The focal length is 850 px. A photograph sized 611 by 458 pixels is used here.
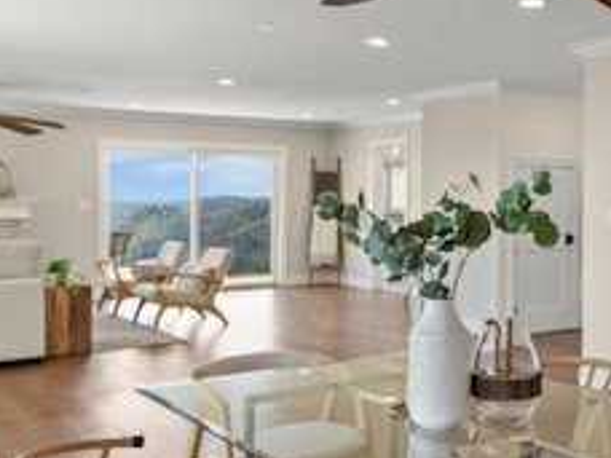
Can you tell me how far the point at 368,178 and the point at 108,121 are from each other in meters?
3.28

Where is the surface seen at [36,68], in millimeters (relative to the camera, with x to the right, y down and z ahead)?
(-2054, -1300, 7454)

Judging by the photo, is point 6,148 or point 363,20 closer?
point 363,20

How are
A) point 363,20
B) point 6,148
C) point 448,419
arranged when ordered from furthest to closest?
point 6,148 > point 363,20 > point 448,419

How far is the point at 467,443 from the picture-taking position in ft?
7.31

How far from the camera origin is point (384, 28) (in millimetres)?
5122

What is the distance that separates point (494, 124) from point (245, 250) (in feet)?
17.7

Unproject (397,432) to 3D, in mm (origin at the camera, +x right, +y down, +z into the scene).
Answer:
(265, 559, 2378)

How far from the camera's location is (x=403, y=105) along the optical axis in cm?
947

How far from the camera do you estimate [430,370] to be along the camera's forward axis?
2309 mm

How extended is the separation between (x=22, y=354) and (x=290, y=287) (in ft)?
17.1

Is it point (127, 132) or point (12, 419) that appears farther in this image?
point (127, 132)

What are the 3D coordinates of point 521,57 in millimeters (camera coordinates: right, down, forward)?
(1563, -1246, 5968)

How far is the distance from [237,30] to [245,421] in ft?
10.6

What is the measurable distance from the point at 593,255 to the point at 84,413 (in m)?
3.23

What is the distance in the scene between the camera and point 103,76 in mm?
7834

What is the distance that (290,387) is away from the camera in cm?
305

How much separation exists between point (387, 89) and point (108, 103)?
3.55 m

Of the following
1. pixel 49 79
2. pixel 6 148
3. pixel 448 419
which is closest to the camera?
pixel 448 419

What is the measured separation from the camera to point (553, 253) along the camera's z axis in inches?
318

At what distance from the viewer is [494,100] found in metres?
7.59

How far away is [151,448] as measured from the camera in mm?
4689
